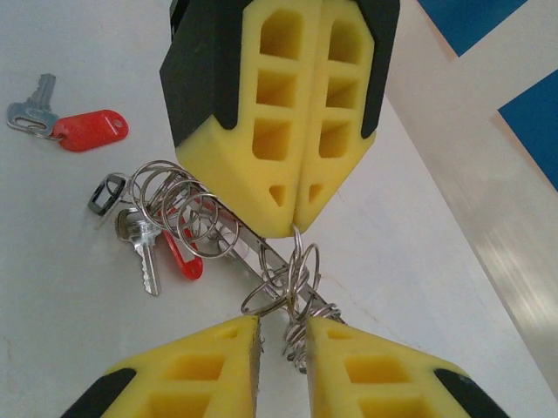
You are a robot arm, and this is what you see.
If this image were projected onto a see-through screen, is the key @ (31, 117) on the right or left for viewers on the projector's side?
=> left
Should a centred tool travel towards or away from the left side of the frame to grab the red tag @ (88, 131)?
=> towards
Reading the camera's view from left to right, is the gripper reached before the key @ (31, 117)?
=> no
